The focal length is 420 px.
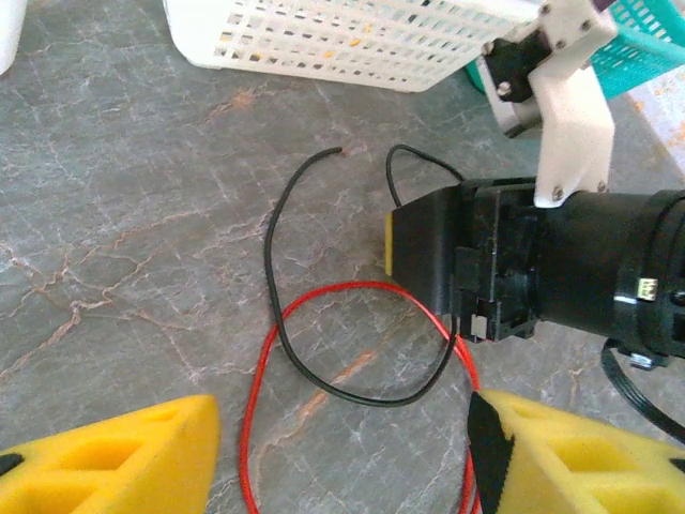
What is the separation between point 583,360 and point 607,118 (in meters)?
0.187

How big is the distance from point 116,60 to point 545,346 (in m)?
0.312

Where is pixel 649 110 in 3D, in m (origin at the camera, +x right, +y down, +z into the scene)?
(0.447, -0.211, 0.598)

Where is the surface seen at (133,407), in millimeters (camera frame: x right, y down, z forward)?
(-78, 57, 160)

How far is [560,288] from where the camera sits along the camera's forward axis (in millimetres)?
155

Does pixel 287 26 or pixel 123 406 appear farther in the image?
pixel 287 26

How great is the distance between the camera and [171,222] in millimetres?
200

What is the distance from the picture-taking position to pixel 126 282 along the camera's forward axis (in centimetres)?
17.9

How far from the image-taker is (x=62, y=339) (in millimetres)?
159

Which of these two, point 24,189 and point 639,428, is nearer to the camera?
point 24,189

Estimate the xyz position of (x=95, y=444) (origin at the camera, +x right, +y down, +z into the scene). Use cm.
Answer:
(-4.2, 3.2, 7.2)

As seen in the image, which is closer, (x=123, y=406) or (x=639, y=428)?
(x=123, y=406)

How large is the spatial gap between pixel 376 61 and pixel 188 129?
129 mm

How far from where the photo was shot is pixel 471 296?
0.169m

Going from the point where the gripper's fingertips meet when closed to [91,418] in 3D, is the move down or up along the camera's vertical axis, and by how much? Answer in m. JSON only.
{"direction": "down", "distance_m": 0.024}

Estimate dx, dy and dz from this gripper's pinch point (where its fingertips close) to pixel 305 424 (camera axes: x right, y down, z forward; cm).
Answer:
(-1.5, 3.9, 9.3)

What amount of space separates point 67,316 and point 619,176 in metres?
0.512

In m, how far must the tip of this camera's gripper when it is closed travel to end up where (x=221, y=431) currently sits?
0.098

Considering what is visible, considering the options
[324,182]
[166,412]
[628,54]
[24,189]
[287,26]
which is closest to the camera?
[166,412]

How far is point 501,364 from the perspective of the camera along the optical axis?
25.5cm

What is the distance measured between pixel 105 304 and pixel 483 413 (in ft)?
0.501

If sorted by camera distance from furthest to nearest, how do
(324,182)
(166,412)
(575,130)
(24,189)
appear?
1. (324,182)
2. (24,189)
3. (575,130)
4. (166,412)

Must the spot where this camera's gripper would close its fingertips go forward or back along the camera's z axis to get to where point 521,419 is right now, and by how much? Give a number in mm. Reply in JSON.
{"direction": "back", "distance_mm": 18}

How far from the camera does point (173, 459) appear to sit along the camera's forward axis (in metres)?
0.072

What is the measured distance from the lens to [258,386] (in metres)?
0.183

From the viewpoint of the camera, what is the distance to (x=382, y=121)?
0.306 metres

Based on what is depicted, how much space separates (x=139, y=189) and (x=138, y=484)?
16.7 cm
